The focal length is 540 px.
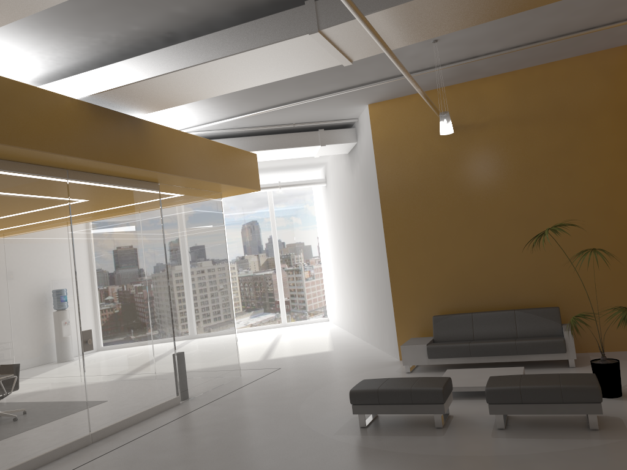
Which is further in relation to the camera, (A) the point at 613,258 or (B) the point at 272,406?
(A) the point at 613,258

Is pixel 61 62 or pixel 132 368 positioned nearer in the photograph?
pixel 61 62

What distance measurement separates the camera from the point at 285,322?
17098 mm

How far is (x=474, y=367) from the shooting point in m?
8.10

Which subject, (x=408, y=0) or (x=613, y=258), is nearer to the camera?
(x=408, y=0)

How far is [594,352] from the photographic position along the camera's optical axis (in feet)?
26.8

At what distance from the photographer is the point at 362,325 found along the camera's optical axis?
12.2 meters

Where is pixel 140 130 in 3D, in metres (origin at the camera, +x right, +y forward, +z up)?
(-2.28, 7.17, 1.39)

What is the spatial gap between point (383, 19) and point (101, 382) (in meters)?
5.27

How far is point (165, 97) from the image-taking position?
6671mm

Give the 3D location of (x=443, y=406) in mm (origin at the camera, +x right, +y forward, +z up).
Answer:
(1303, 5436, -1719)

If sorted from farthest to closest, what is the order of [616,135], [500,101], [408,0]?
1. [500,101]
2. [616,135]
3. [408,0]

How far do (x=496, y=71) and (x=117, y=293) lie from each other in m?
6.56

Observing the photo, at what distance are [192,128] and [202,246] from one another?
2237 millimetres

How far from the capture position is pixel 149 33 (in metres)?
5.94

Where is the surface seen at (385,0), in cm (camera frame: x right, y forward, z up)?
(66, 497, 214)

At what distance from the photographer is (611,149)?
26.6 ft

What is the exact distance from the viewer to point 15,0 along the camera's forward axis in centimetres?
426

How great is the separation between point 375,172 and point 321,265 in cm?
812

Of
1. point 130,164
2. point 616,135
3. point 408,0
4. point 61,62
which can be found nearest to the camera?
point 408,0

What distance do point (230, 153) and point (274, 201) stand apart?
814 cm

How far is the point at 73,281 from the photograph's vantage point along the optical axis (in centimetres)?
646

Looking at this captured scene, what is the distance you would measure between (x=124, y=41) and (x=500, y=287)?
6486mm
